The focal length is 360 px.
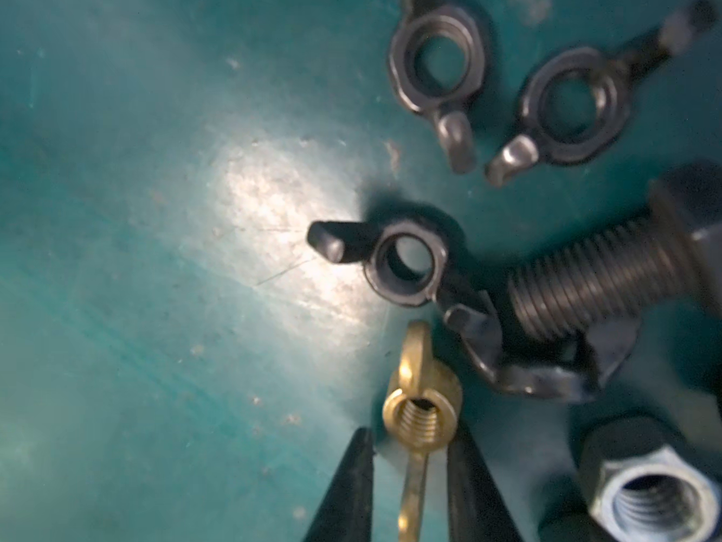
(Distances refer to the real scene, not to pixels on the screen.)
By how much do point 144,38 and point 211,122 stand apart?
0.94 inches

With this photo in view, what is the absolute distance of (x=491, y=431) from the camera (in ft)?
0.30

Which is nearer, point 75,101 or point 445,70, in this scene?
point 445,70

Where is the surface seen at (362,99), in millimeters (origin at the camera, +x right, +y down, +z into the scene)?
(1, -36, 80)

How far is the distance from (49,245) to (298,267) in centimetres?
7.7

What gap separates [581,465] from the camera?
87 mm

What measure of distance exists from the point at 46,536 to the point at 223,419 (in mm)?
98

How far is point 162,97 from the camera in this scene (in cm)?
9.3

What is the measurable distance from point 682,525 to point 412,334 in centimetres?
7.1

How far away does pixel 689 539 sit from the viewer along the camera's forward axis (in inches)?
2.95

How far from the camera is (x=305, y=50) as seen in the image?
8.1cm

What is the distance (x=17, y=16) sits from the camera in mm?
98

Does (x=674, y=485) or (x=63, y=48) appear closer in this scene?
(x=674, y=485)

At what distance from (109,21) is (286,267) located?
2.73 inches

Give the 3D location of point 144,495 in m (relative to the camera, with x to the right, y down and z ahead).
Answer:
(-0.071, 0.069, 0.132)

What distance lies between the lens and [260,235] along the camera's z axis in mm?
96

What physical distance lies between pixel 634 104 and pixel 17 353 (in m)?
0.18

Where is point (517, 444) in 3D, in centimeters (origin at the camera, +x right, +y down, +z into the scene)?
(4.0, 4.1, 9.1)

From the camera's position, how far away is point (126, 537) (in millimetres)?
140

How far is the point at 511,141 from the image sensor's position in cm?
7.1
